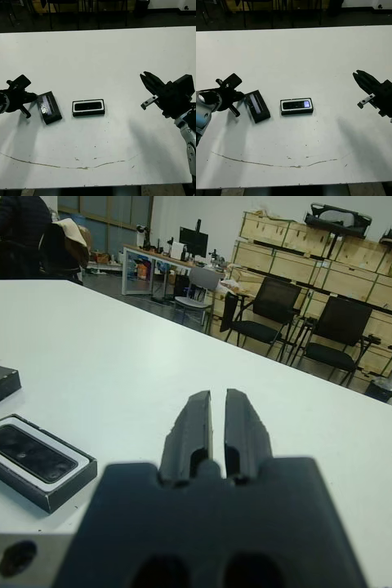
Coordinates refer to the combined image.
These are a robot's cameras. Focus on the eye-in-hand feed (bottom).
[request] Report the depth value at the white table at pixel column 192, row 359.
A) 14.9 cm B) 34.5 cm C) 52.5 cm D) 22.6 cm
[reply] C
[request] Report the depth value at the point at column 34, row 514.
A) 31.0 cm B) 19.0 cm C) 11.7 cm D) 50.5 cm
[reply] B
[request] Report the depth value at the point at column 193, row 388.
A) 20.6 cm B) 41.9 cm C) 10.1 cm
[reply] B
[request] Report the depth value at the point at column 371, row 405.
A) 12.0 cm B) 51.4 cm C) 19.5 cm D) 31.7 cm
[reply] B
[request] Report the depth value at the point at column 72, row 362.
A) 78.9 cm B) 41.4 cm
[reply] B
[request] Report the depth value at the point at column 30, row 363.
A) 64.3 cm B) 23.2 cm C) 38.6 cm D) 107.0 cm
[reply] C
